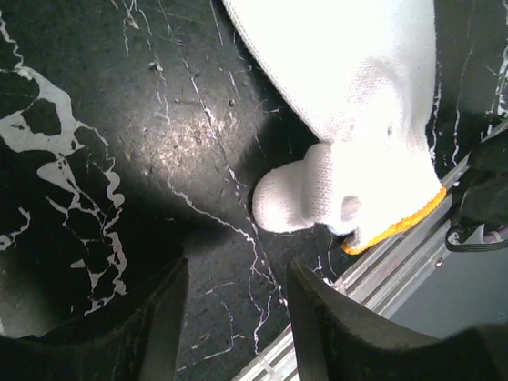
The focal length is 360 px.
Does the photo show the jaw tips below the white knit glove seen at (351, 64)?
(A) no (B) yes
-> B
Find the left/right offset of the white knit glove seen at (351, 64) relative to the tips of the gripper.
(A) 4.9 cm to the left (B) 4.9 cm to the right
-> B
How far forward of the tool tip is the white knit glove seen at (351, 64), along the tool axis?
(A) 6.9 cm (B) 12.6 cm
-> A
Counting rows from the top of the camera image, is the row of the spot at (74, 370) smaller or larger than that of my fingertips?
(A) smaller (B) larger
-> B
